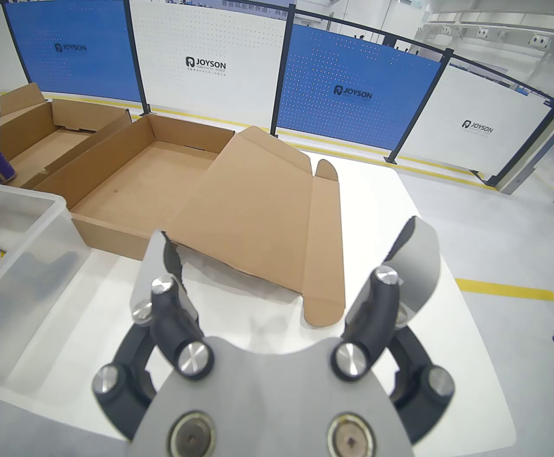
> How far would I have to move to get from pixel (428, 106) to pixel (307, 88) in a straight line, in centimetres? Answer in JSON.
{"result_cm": 123.5}
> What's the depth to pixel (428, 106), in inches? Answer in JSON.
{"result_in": 79.2}
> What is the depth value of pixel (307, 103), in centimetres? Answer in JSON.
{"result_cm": 215.2}
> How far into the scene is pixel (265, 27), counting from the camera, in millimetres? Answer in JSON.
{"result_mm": 1743}
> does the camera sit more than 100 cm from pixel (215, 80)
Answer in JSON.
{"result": true}
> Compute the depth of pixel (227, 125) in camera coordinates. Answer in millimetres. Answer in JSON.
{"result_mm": 2352}
